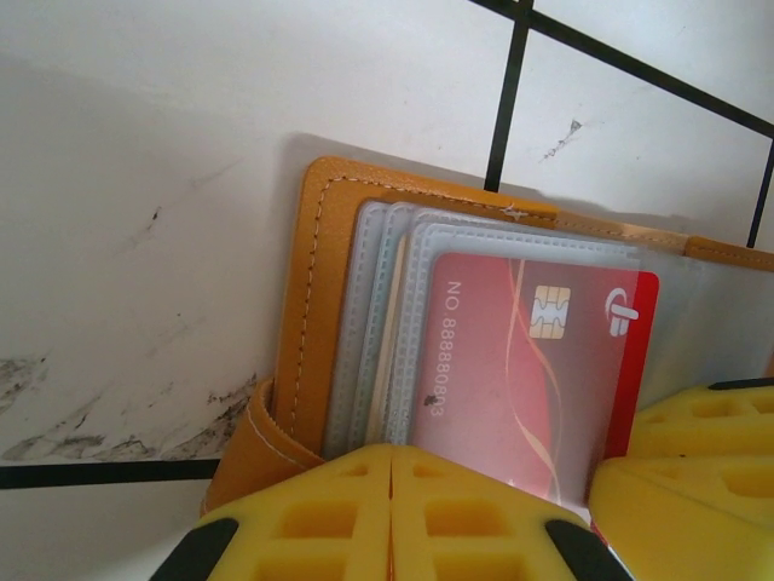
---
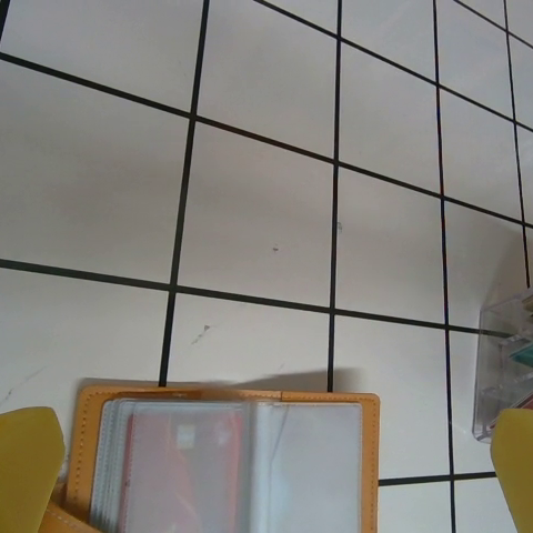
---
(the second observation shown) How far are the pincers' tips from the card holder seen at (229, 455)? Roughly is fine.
Distance is 14 cm.
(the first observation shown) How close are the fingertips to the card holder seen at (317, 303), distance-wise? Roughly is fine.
4 cm.
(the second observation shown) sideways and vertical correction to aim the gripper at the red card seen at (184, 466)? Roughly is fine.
Move 4 cm to the left and 10 cm down.
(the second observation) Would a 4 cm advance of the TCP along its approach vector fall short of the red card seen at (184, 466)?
Yes.
